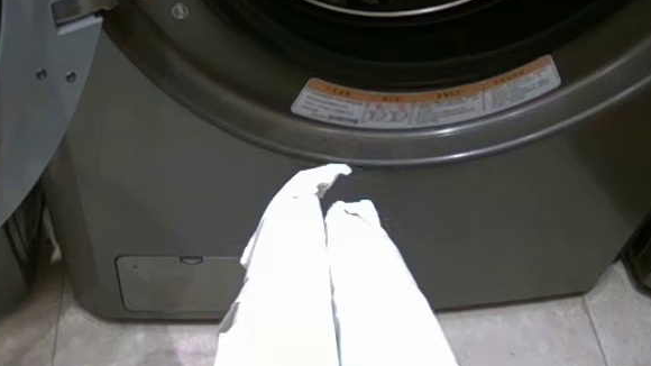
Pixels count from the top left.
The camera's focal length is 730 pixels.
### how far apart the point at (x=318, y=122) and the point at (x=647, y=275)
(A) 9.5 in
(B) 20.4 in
B

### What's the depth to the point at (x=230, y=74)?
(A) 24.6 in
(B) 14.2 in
A

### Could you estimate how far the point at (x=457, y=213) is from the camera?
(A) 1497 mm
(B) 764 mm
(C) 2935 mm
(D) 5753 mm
B

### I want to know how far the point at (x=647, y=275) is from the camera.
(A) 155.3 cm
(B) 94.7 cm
B

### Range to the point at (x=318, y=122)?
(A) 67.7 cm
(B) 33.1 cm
A

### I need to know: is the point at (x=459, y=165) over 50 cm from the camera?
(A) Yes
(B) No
A

